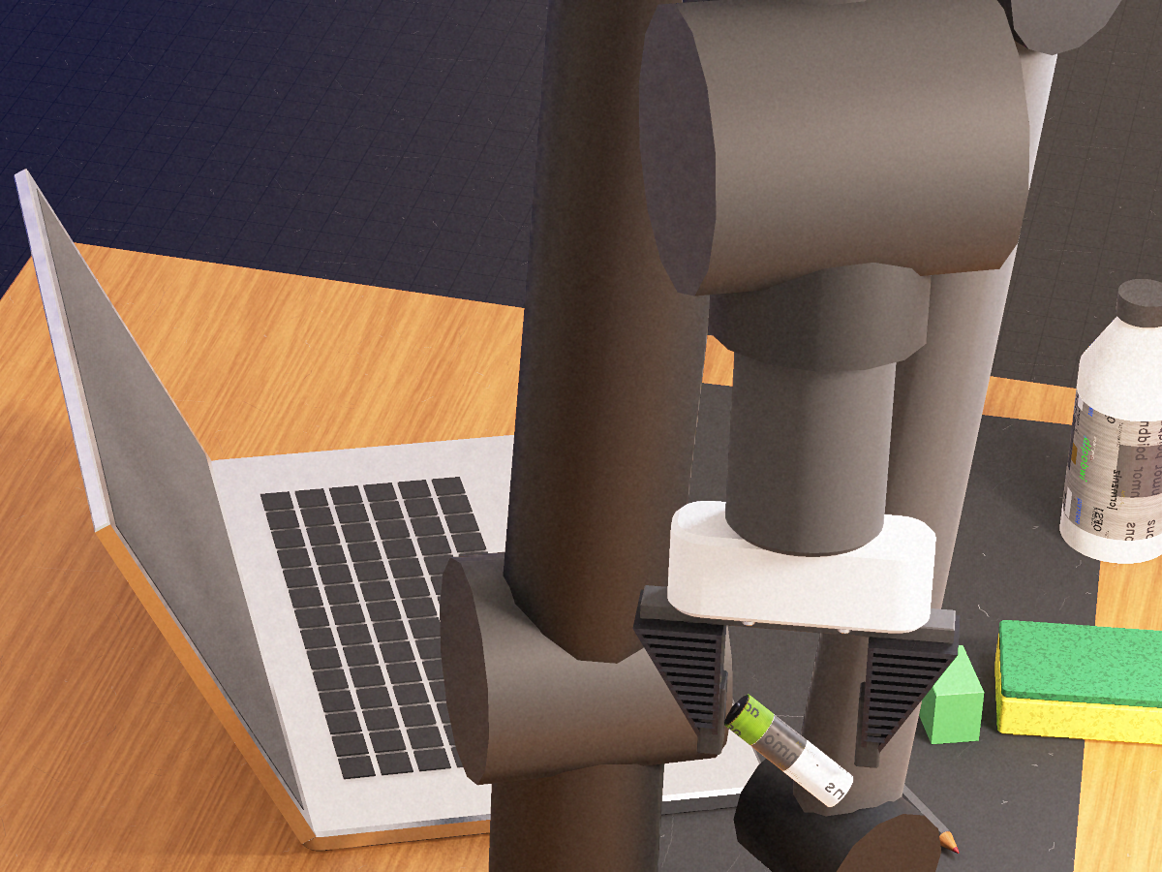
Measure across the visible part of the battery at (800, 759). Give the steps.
Real span ≈ 5.2 cm
Edge pixels: (732, 706), (845, 795)
Apparent span = √((845 − 732)² + (795 − 706)²) = 144 px
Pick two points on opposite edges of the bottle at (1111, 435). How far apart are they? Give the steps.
Real span ≈ 13.6 cm
Edge pixels: (1111, 323), (1111, 562)
Apparent span = 562 − 323 = 239 px
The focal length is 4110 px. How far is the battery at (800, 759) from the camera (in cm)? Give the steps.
Distance from the camera = focal length × real span / apparent span = 4110 × 5.2 / 144 = 148.4 cm
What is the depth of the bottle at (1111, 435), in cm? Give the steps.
Distance from the camera = focal length × real span / apparent span = 4110 × 13.6 / 239 = 233.9 cm
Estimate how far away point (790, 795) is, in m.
1.84
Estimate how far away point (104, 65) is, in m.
4.46
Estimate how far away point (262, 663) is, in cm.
208.8
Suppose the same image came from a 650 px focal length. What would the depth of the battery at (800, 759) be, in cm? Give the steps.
Distance from the camera = focal length × real span / apparent span = 650 × 5.2 / 144 = 23.5 cm
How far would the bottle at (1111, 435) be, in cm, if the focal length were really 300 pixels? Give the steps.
Distance from the camera = focal length × real span / apparent span = 300 × 13.6 / 239 = 17.1 cm
